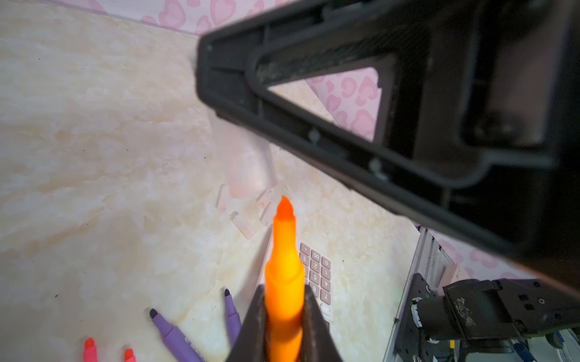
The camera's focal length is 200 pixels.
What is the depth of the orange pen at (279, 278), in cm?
7.2
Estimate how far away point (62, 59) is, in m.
0.28
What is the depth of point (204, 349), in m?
0.21
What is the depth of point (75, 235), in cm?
19.7
